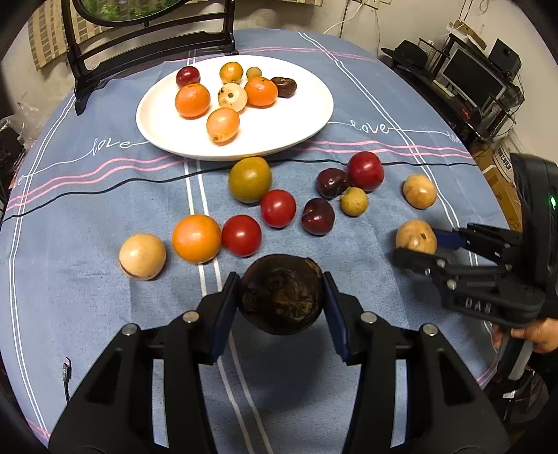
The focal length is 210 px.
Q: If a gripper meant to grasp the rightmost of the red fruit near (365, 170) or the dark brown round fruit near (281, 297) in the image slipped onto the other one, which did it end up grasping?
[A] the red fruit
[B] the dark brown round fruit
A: [B] the dark brown round fruit
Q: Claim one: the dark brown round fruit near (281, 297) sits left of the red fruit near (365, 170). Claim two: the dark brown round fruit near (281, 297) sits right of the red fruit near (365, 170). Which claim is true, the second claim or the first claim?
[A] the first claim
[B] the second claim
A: [A] the first claim
